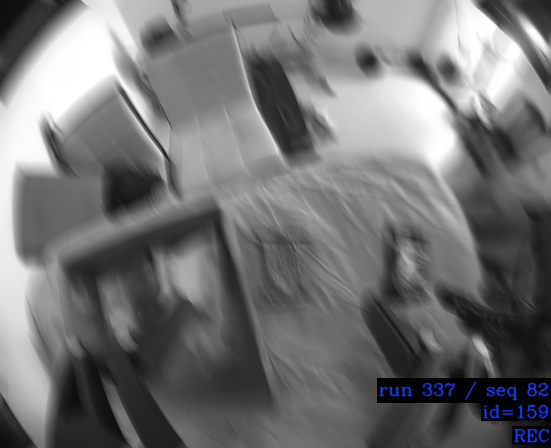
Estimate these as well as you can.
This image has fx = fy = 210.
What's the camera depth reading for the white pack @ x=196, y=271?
The white pack @ x=196, y=271 has a depth from the camera of 0.250 m.
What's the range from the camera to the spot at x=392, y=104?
Seen from the camera, the spot at x=392, y=104 lies at a depth of 1.300 m.
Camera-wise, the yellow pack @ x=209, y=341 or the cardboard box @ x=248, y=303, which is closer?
In the comparison between the yellow pack @ x=209, y=341 and the cardboard box @ x=248, y=303, the closer to the camera is the cardboard box.
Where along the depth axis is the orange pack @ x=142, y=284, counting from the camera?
From where the picture was taken, the orange pack @ x=142, y=284 is about 0.257 m away.
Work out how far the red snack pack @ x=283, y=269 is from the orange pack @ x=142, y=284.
Measured in 3D, the distance from the red snack pack @ x=283, y=269 to the orange pack @ x=142, y=284 is 0.207 m.
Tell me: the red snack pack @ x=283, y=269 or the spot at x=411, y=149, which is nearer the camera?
When the red snack pack @ x=283, y=269 and the spot at x=411, y=149 are compared by distance to the camera, the closer is the red snack pack @ x=283, y=269.
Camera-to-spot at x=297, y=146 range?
Looking through the camera, the spot at x=297, y=146 is about 1.168 m away.
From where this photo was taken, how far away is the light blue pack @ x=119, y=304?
Seen from the camera, the light blue pack @ x=119, y=304 lies at a depth of 0.260 m.
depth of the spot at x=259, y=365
The spot at x=259, y=365 appears at a camera distance of 0.268 m.
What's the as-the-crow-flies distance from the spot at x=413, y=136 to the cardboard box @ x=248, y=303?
A string stretched from the spot at x=413, y=136 to the cardboard box @ x=248, y=303 would measure 1.647 m.
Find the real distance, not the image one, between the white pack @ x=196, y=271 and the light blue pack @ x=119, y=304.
Measured in 3D, the distance from the white pack @ x=196, y=271 to the light blue pack @ x=119, y=304 is 0.169 m.
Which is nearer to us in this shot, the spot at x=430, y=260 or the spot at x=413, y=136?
Of the spot at x=430, y=260 and the spot at x=413, y=136, the one in front from the camera's view is the spot at x=430, y=260.
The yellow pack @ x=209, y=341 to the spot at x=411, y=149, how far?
From the yellow pack @ x=209, y=341 to the spot at x=411, y=149 it is 1.566 m.
